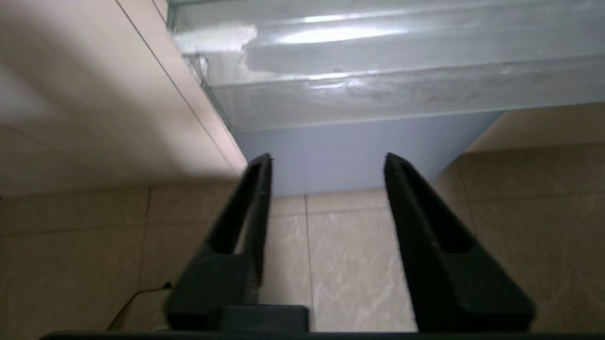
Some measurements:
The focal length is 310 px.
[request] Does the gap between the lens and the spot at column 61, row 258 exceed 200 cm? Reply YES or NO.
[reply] NO
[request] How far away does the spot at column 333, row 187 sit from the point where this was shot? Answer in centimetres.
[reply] Around 107.2 cm
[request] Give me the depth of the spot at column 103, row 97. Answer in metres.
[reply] Around 0.650 m
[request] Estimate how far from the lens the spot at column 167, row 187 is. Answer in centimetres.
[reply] Around 117.2 cm
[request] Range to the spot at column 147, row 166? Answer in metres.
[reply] Around 1.009 m
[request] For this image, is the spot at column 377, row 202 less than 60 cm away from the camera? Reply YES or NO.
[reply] NO
